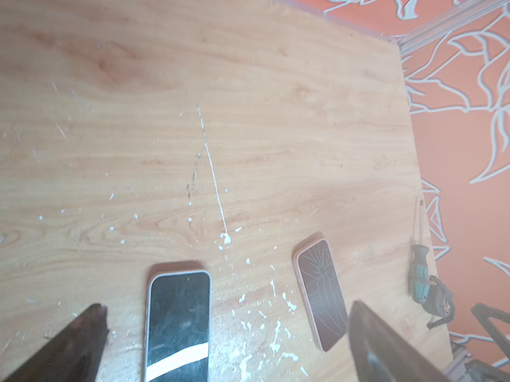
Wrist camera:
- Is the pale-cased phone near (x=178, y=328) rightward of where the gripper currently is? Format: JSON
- {"value": false}
